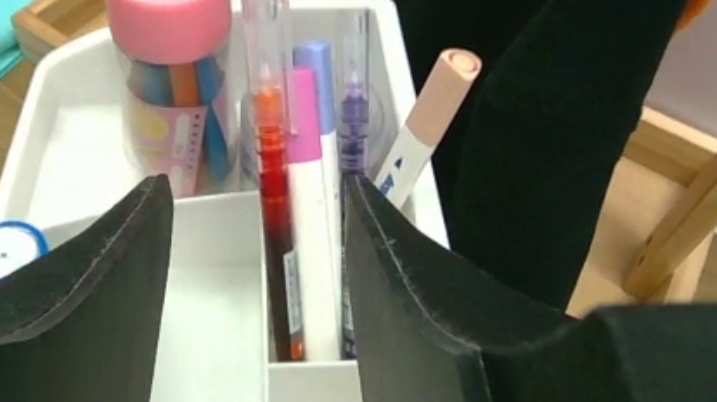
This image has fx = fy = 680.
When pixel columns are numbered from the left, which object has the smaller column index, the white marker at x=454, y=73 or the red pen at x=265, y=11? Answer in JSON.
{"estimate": "the red pen"}
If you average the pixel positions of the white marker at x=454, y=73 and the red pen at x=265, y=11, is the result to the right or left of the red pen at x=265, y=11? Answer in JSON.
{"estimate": "right"}
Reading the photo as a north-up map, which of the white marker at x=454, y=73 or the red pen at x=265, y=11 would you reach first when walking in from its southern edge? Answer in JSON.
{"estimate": "the white marker"}
